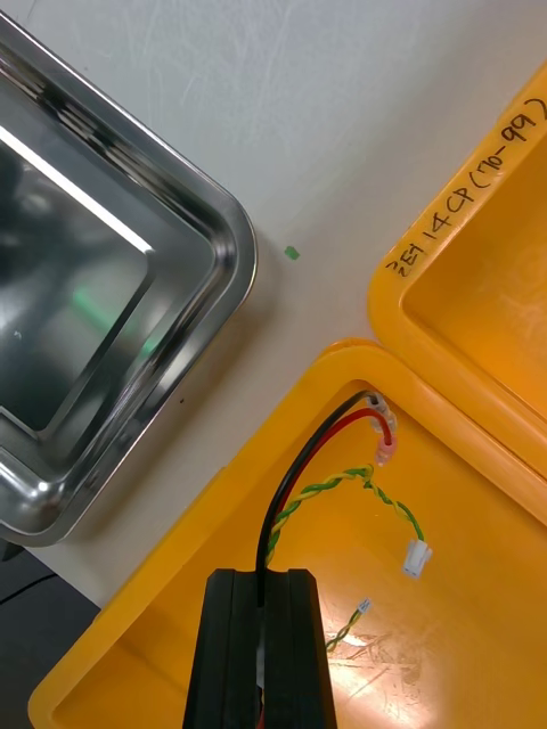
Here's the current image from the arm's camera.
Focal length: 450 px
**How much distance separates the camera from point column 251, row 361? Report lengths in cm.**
Looks like 27.0 cm.

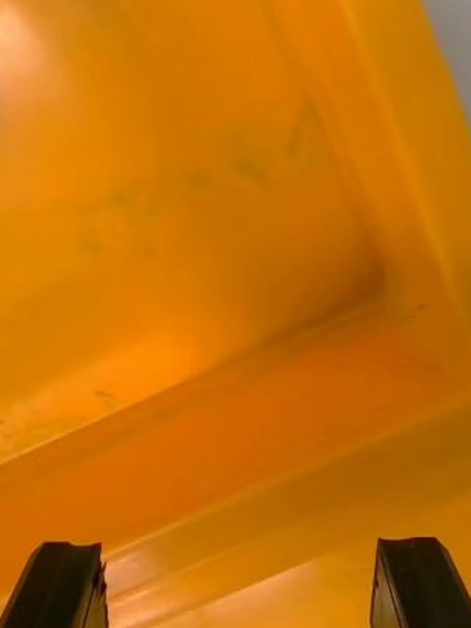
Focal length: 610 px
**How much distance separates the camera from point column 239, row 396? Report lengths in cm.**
Looks like 20.1 cm.

